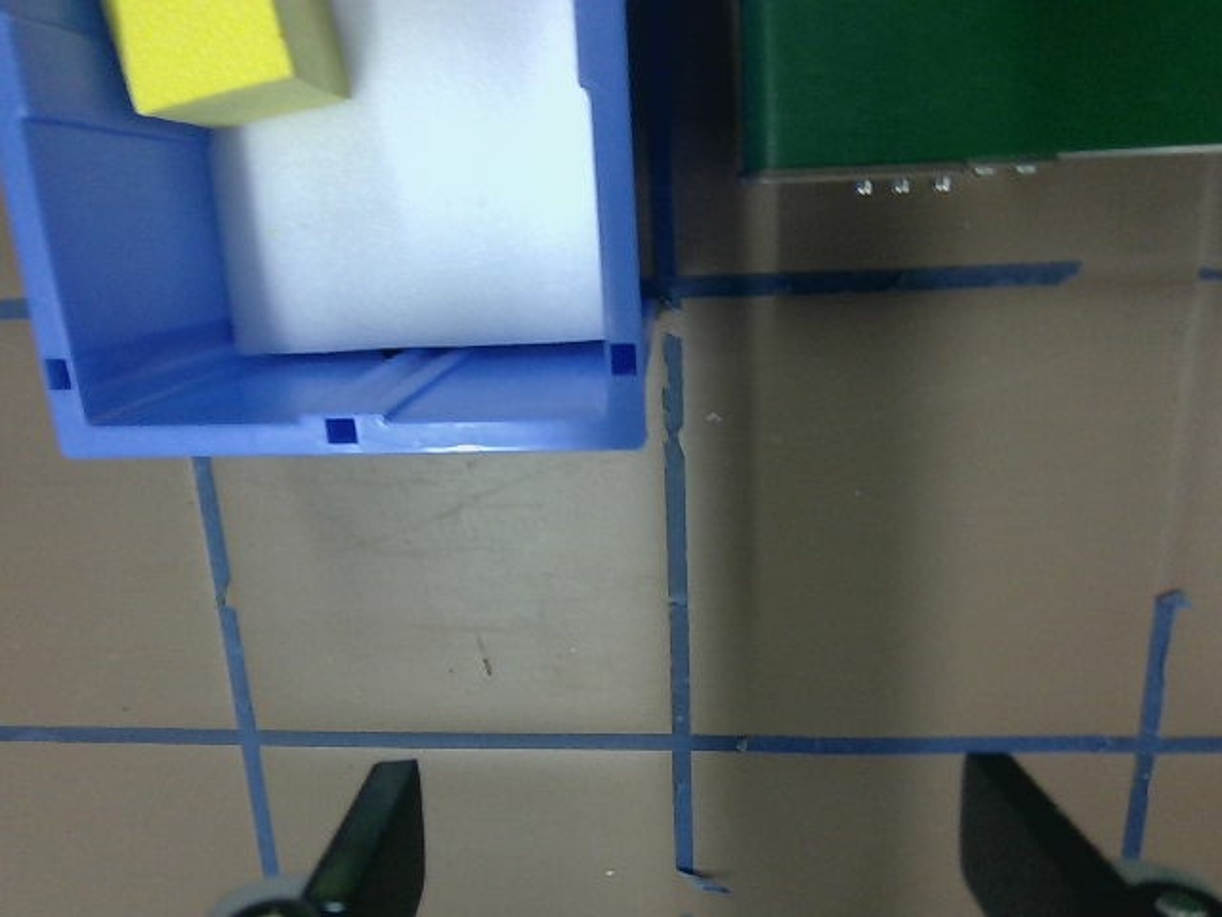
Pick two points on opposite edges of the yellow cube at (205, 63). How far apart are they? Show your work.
Physical size ≈ 8.1 cm
Opposite edges: (121, 63), (342, 63)
Size in pixels = 342 − 121 = 221 px
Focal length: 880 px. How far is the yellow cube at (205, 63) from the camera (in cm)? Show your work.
Depth = focal length × physical size ÷ size in pixels = 880 × 8.1 ÷ 221 = 32.3 cm
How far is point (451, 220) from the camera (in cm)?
37.6
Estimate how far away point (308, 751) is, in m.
0.493
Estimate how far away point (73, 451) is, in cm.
30.5
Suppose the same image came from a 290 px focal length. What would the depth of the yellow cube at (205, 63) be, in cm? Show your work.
Depth = focal length × physical size ÷ size in pixels = 290 × 8.1 ÷ 221 = 10.6 cm
